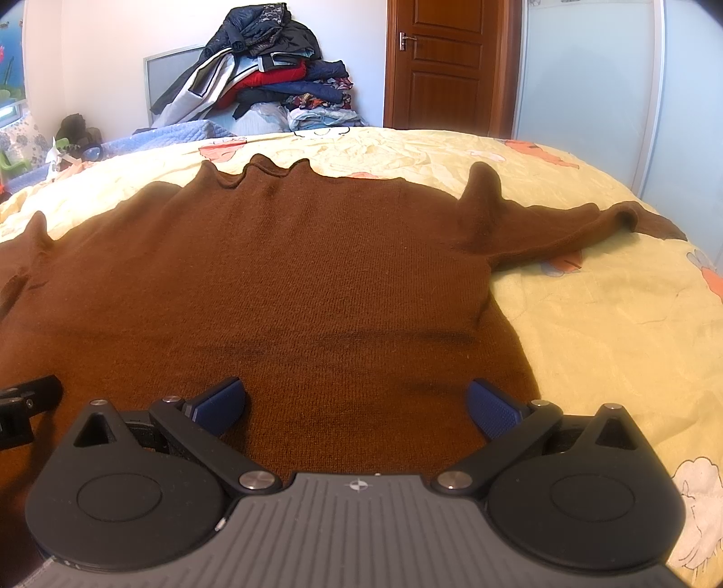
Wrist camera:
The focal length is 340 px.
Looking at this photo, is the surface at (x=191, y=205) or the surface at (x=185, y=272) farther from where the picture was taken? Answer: It's the surface at (x=191, y=205).
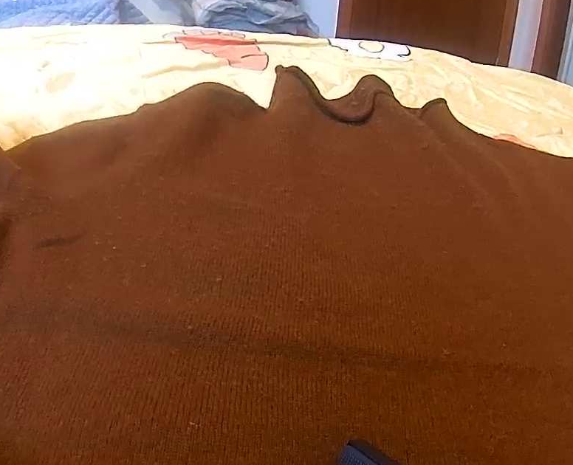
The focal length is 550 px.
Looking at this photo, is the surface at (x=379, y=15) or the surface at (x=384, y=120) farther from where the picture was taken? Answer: It's the surface at (x=379, y=15).
